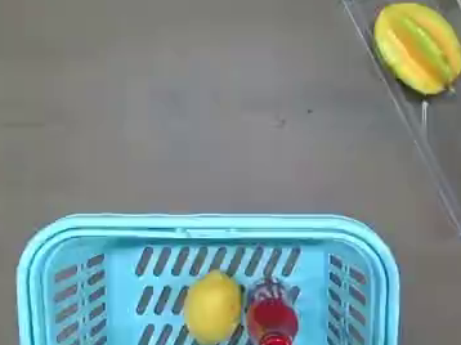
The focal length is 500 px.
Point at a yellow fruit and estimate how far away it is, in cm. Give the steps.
Pixel: (417, 44)
Opposite edges: (382, 9), (453, 80)
Span in the image = √((453 − 382)² + (80 − 9)²) = 100 px
Physical span ≈ 10.2 cm
Distance = focal length × physical span ÷ span in the image = 500 × 10.2 ÷ 100 = 51.0 cm
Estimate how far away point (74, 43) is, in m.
0.562
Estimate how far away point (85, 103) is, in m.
0.572
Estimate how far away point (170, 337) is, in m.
0.608
